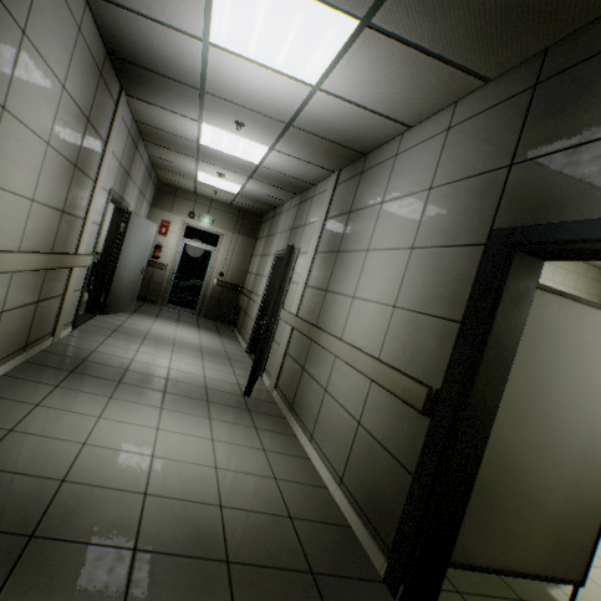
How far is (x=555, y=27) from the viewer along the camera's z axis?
226cm

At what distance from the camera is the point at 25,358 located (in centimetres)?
400

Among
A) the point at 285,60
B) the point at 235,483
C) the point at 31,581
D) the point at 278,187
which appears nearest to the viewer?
the point at 31,581

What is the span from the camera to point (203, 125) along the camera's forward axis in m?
5.22

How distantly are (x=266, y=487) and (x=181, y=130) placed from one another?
16.2 ft

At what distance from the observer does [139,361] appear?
206 inches

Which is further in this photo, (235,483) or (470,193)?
(235,483)

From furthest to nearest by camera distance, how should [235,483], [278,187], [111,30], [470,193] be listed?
1. [278,187]
2. [111,30]
3. [235,483]
4. [470,193]

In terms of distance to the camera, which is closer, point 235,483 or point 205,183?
point 235,483

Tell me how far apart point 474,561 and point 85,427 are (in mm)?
2891

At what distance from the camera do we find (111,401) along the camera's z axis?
3.70m

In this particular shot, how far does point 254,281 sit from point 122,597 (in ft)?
26.9

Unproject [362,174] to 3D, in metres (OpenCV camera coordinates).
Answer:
(0.71, -1.48, 4.73)

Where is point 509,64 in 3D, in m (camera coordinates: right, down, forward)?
(1.32, -1.51, 2.63)

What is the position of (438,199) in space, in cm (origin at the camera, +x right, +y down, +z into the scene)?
(103, -76, 308)

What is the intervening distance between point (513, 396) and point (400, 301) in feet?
3.34

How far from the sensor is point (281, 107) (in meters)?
4.09

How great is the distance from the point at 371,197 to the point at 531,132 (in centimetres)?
202

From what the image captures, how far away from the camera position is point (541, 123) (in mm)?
2318

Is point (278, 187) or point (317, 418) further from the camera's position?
point (278, 187)

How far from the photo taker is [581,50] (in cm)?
220

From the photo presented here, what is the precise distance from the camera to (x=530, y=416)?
2565 mm

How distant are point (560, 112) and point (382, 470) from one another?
7.85 feet
